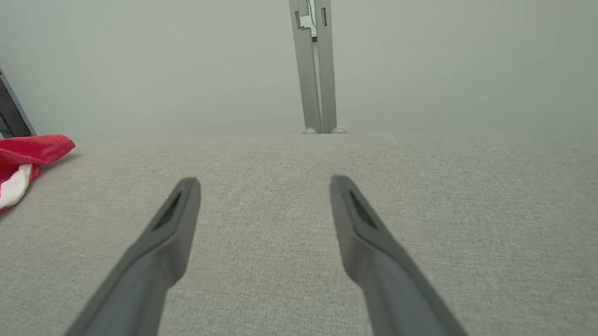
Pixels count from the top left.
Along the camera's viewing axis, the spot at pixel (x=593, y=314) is 8.5in out.
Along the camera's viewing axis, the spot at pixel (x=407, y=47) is 26.0in out.
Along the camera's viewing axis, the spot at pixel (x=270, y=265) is 10.5in out.
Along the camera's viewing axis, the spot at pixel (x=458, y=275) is 9.7in out.
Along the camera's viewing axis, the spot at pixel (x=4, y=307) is 10.2in out.
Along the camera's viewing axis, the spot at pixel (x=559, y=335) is 8.2in out.
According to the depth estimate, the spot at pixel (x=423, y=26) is 25.0in from the camera.
